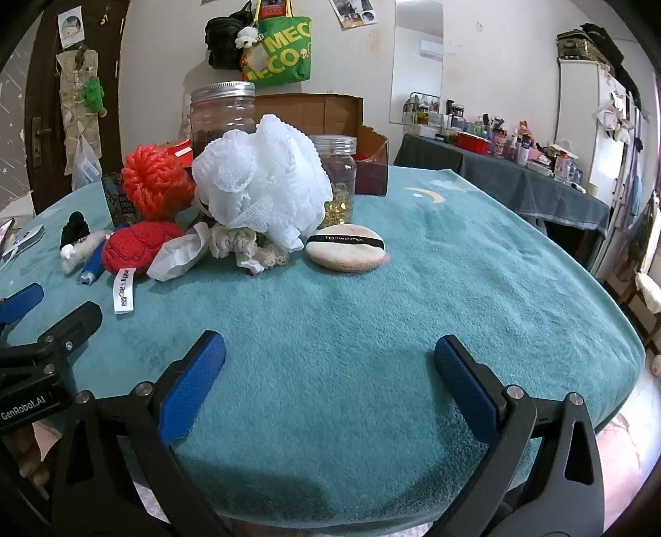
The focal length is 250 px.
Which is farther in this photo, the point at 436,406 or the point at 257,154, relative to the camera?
the point at 257,154

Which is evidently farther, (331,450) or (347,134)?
(347,134)

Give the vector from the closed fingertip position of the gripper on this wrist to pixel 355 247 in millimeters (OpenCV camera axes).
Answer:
(17, -47, 37)

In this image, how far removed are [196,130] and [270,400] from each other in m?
0.20

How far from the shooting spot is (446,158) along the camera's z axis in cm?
79.2

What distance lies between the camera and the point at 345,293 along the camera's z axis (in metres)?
0.14

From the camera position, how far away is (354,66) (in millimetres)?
1047

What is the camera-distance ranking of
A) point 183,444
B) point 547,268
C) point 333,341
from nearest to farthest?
1. point 183,444
2. point 333,341
3. point 547,268

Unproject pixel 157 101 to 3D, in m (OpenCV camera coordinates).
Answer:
(-1.049, -0.992, 1.061)

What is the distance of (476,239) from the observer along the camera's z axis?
21.5cm

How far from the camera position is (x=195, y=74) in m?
1.01

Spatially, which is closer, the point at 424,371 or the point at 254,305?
the point at 424,371

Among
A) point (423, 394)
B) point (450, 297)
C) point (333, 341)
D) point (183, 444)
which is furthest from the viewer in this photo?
point (450, 297)

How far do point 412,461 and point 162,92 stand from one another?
1.79 metres

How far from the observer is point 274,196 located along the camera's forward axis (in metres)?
0.13

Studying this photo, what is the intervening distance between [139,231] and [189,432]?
0.446 feet

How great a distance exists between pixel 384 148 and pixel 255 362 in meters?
0.26

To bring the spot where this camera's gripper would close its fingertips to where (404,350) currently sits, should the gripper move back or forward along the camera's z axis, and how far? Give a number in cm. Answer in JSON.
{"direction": "back", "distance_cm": 2.0}

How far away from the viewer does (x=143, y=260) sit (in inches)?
5.33

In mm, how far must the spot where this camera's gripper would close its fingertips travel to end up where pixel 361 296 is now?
28

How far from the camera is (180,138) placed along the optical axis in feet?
3.98

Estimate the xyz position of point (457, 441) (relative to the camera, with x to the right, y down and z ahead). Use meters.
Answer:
(0.048, 0.067, 0.069)

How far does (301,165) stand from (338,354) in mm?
96

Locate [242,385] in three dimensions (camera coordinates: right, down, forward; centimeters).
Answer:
(-3.5, 4.9, 9.1)

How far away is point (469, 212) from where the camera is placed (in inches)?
11.13

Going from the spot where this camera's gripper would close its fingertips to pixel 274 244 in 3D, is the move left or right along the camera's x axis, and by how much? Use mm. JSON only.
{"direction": "left", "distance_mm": 34}

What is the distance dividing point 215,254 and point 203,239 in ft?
0.04
